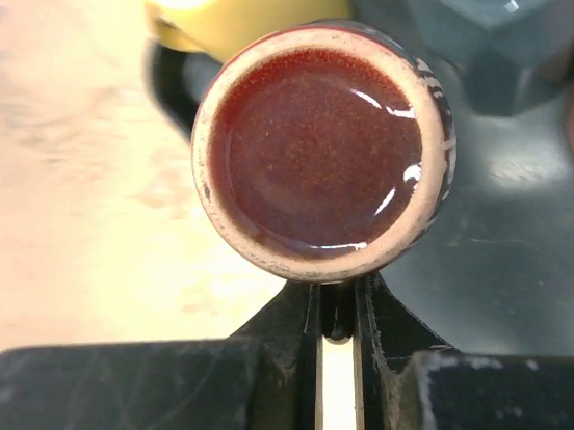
Input: distance camera the surface at (570, 281)
I need it in millimetres. Just the number.
Output: 218
Input: Camera-to-mug @ (320, 149) range (millimetres)? Just the number.
Output: 78
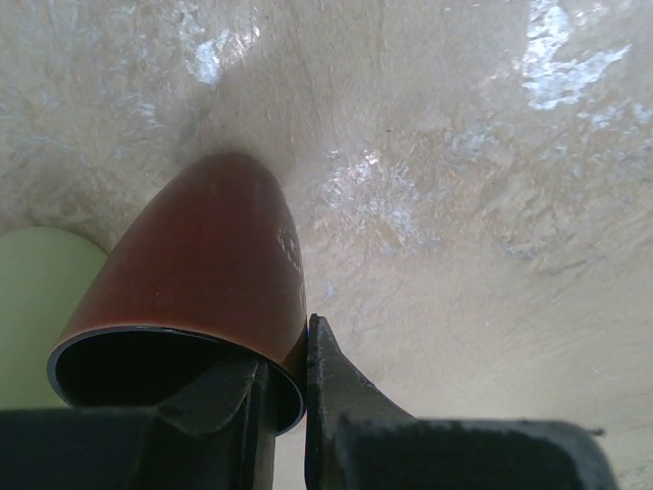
Input: distance camera the mug @ (195, 255)
I need it in millimetres. Just the number.
Output: 107
Input: Camera-to-surface at (207, 246) range (millimetres)? Just the number.
Output: 110
